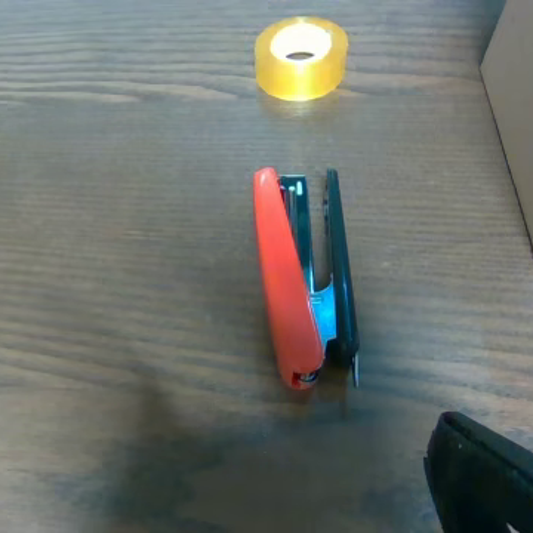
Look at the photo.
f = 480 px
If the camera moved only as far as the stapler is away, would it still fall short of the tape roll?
Yes.
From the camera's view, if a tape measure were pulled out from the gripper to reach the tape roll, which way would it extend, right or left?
Right.
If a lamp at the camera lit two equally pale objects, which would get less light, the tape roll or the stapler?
The tape roll.
